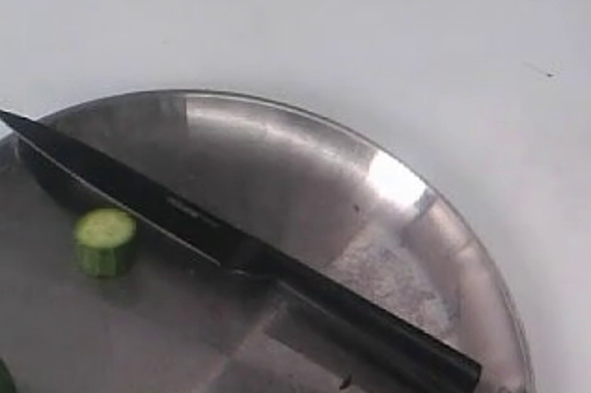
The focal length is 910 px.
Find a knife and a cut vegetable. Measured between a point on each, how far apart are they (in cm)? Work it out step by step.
Knife: pixel (388, 341), depth ≈ 39.6 cm
Cut vegetable: pixel (107, 230), depth ≈ 38.2 cm
Difference across the image ≈ 12.7 cm
Depth difference = 39.6 - 38.2 = 1.4 cm
Distance = sqrt(difference across the image^2 + depth difference^2) = sqrt(12.7^2 + 1.4^2) = 12.8 cm
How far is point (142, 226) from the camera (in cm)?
40.7
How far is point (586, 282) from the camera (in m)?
0.474
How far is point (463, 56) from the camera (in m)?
0.544
